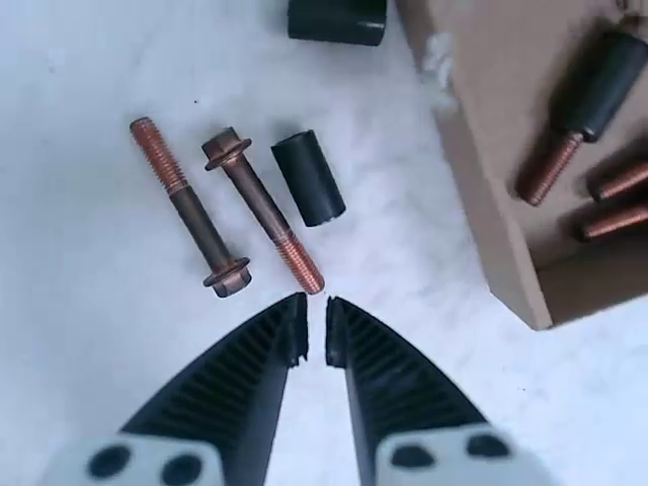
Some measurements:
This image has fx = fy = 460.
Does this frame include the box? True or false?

True

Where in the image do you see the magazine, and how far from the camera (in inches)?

No magazine in this image

